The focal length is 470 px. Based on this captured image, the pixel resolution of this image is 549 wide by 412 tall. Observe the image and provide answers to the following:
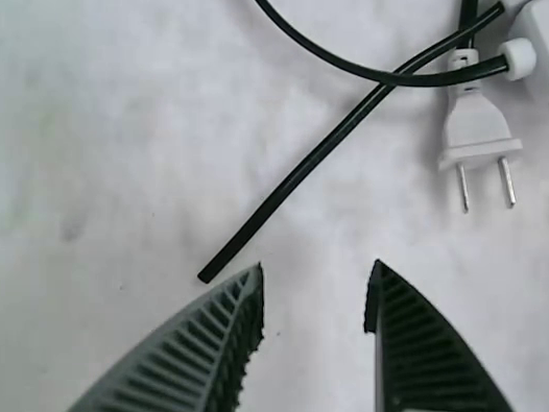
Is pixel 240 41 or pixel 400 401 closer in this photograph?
pixel 400 401

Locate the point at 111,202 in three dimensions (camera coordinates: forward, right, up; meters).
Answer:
(0.150, -0.051, 0.001)

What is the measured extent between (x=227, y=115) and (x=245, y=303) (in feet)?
0.210

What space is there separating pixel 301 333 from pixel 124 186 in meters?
0.071

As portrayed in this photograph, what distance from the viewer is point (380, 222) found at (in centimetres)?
14.0

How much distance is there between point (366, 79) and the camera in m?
0.140

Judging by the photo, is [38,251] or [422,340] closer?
[422,340]

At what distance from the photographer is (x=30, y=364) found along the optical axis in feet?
0.503

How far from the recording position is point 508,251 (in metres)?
0.135

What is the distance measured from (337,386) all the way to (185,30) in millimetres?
117

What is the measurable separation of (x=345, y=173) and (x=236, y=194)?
0.111 feet

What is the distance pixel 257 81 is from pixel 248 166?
0.086 feet

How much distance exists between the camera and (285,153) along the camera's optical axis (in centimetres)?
14.3

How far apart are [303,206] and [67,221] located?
0.247ft

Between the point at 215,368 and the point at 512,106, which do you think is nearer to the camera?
the point at 215,368

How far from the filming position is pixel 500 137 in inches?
4.96

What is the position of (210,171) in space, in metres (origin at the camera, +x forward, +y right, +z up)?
(0.146, -0.020, 0.011)

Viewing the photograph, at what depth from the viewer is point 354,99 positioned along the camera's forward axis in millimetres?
141

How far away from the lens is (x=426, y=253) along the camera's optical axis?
138 mm

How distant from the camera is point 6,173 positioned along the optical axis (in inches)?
6.10

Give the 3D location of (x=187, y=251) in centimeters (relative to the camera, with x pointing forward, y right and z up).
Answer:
(14.7, -2.7, -1.4)
